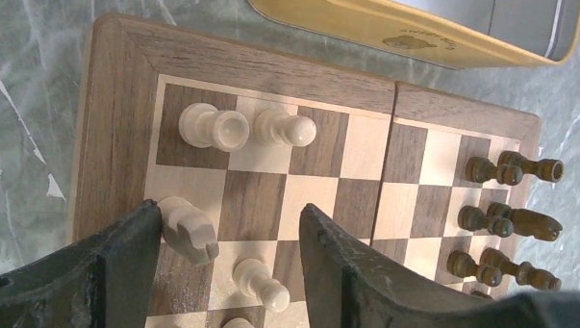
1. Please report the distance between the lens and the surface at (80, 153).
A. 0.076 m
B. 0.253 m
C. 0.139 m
C. 0.139 m
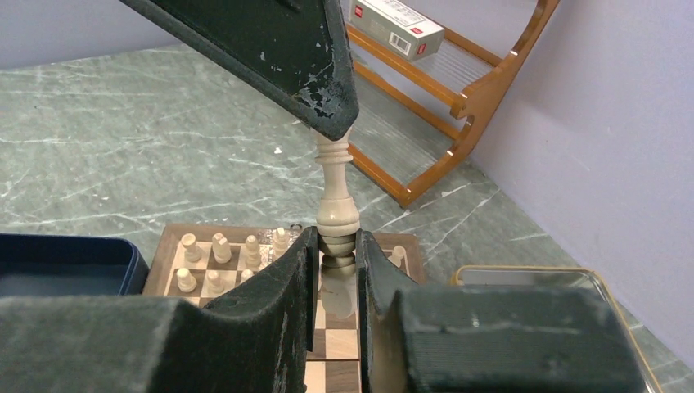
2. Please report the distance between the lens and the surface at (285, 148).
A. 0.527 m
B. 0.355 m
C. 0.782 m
A. 0.527 m
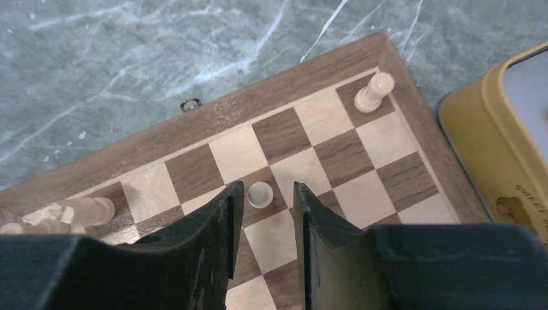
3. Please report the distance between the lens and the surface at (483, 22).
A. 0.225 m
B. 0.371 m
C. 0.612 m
A. 0.225 m
